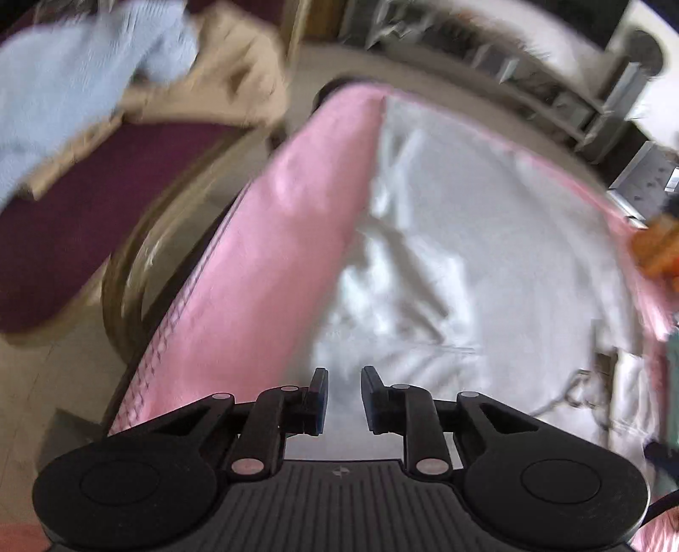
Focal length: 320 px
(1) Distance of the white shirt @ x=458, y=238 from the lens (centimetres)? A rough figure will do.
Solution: Roughly 26 centimetres.
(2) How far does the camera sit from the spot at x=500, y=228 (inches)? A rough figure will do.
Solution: Roughly 11 inches.
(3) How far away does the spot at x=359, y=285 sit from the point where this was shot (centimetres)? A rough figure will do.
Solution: Roughly 21 centimetres.
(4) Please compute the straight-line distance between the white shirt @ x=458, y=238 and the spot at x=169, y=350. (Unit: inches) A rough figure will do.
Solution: Roughly 10 inches.
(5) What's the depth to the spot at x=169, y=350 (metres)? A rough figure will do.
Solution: Roughly 0.17 metres.
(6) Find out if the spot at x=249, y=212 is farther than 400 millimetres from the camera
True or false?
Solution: False.
